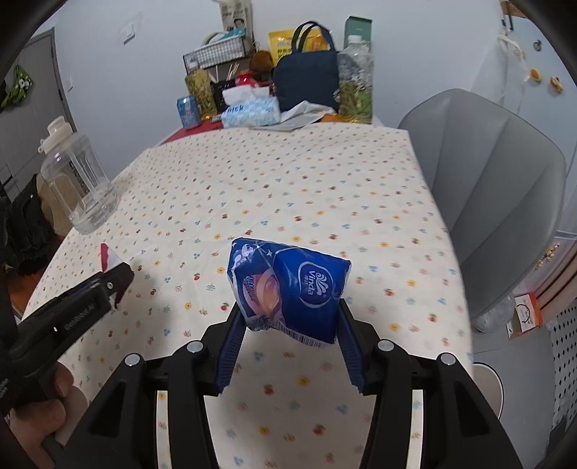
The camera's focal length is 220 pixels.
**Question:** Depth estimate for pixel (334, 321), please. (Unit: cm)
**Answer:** 10.2

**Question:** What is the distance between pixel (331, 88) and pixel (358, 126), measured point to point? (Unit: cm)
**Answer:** 16.1

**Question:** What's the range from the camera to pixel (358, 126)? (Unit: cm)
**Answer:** 41.7

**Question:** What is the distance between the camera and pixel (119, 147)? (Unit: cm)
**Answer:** 99.4

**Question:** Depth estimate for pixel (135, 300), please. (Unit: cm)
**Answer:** 19.2

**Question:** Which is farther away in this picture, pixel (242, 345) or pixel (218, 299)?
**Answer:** pixel (218, 299)

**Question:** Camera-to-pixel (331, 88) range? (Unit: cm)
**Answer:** 46.3

